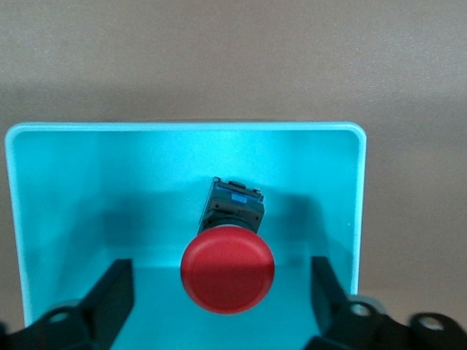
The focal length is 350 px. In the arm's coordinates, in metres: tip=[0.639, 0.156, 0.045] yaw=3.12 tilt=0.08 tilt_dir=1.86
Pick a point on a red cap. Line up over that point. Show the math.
Red cap: at (227, 268)
Going straight down, the gripper lands at: (222, 269)
Error right in the image ≈ 0.003 m
Error up in the image ≈ 0.014 m
Image right, in the arm's axes = (cos(yaw), sin(yaw)) = (cos(3.12), sin(3.12)) = (-1.000, 0.022)
Image up, in the arm's axes = (-sin(yaw), cos(yaw)) = (-0.022, -1.000)
Move = error right * image right + error up * image up = 0.003 * (-1.000, 0.022) + 0.014 * (-0.022, -1.000) = (-0.003, -0.014) m
New position = tip + move = (0.639, 0.156) + (-0.003, -0.014) = (0.636, 0.142) m
Length of the move = sqrt((-0.003)^2 + (-0.014)^2) = 0.014 m
Lined up already (within 0.02 m)? 0.014 < 0.02, so yes
